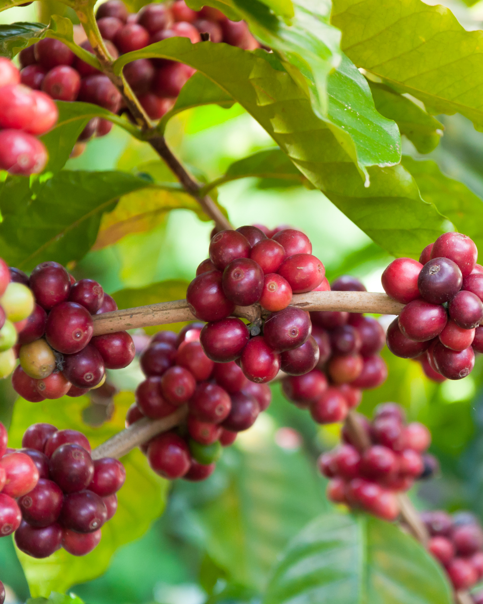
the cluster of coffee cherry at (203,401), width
2.0 inches
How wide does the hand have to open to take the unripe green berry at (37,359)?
0.4 inches
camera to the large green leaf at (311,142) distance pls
12.0 inches
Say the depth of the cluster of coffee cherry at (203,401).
13.1 inches
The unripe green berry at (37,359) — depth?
10.9 inches
